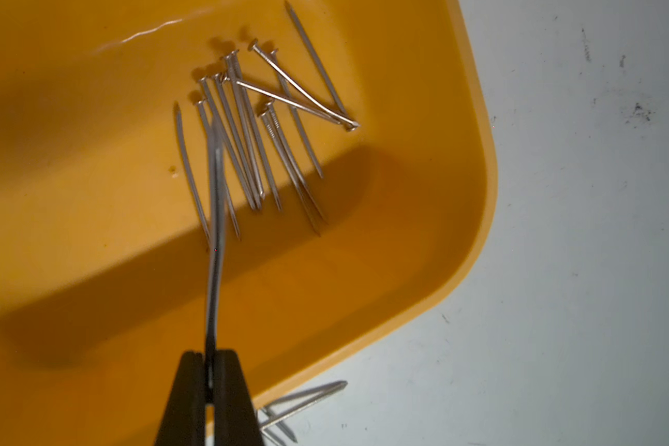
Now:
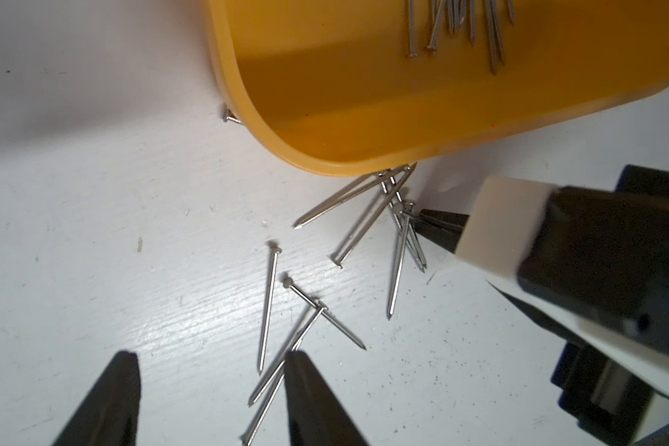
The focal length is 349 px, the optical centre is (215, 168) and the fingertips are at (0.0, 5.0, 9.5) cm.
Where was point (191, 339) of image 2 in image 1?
out of view
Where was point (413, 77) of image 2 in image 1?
[224, 265]
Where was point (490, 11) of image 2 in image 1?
[294, 176]
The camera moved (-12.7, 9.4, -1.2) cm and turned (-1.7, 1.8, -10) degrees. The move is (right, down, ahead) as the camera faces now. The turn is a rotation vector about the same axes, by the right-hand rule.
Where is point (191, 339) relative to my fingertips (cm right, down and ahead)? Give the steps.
Same point in image 1: out of view, so can't triangulate
Estimated depth ≈ 19.9 cm
Right of the camera ≈ -1.4 cm
Down from the camera ≈ 9.1 cm
From the fingertips = (right, down, depth) - fingertips = (-1.4, 9.1, 19.9) - (0.0, 5.0, 9.5) = (-1.4, 4.1, 10.4) cm
Between the fingers? no
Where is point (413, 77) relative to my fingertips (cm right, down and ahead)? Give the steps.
Same point in image 1: (224, 265)
Lens distortion: small
With the camera's turn undone = (224, 265) rotated by (1.7, -1.8, 10) degrees = (197, 253)
Disparity in x = 197 - 413 = -216 px
Pixels from centre = 197 - 215 = -18 px
Depth = (focal length · move right - pixels from centre · move ahead) / disparity = (349 · (-12.7) - (-18) · (-1.2)) / (-216) = (-4432.3 - 21.6) / (-216) = -4453.9 / (-216) = 20.6 cm
Right of the camera ≈ 11.7 cm
Down from the camera ≈ -5.1 cm
From the fingertips = (right, down, depth) - fingertips = (11.7, -5.1, 20.6) - (0.0, 5.0, 9.5) = (11.7, -10.1, 11.1) cm
Between the fingers? no
